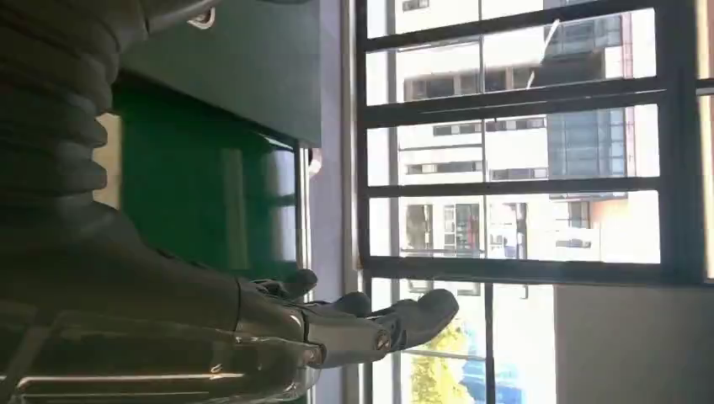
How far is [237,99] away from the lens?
0.444m

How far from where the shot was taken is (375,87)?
2.579 metres

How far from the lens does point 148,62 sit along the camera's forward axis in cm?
32.8

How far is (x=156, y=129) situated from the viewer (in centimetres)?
38.5

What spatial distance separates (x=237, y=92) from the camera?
0.444 m

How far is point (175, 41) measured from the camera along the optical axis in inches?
13.96

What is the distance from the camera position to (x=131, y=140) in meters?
0.359

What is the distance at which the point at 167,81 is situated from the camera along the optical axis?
348 mm

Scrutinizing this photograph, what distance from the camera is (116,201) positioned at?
0.349 metres
